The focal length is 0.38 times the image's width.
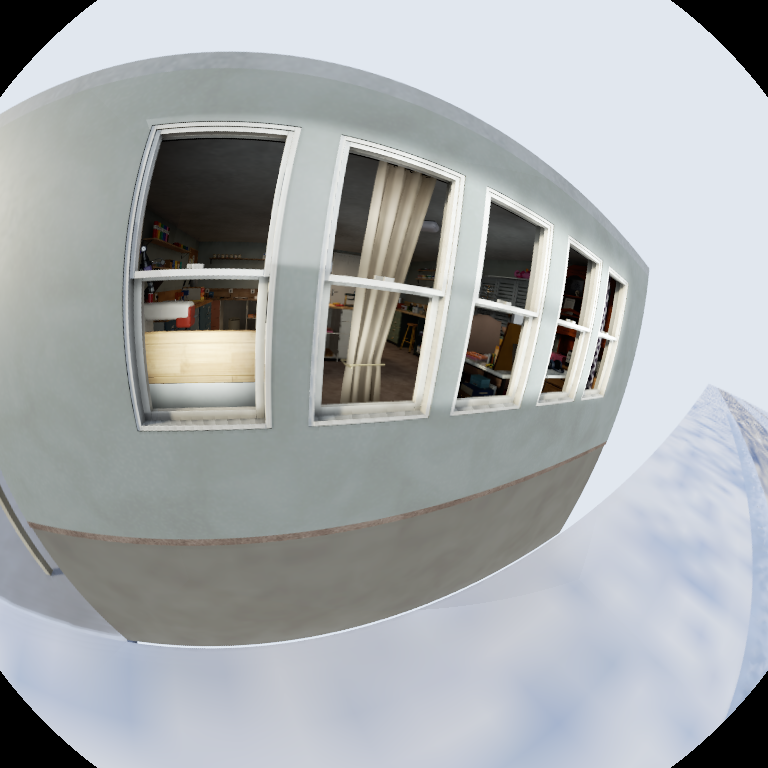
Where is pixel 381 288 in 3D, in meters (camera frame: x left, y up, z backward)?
(0.010, 0.369, -1.075)

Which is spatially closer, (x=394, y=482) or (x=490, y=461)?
(x=394, y=482)

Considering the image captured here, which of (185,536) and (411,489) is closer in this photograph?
(185,536)

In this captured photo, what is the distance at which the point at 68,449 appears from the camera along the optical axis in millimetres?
657

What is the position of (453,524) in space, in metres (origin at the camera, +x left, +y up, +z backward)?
(-0.477, -0.963, -1.783)

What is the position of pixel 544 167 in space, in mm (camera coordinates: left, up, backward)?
(-896, 1209, -1116)

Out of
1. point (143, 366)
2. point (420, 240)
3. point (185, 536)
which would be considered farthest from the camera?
point (420, 240)

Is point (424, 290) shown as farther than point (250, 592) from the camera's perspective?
No

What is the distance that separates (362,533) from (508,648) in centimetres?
202.6

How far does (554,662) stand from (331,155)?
150.36 inches

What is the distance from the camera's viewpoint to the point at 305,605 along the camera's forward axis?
1.52 meters

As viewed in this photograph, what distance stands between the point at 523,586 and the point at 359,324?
3.18 m

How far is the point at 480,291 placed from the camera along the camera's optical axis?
14.712ft

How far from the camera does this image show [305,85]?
612 mm

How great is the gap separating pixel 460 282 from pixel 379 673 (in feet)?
9.13

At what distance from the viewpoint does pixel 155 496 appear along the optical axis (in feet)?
2.94

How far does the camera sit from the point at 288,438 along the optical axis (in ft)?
3.53

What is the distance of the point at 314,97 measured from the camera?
2.126 ft

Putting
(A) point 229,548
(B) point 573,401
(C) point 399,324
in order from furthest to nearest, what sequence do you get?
(C) point 399,324
(B) point 573,401
(A) point 229,548

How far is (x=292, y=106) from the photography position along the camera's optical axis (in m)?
0.64

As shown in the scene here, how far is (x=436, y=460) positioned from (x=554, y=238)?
1.42 meters

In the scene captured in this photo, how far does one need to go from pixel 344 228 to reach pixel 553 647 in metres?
5.50

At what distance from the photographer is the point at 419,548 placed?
1.73 m
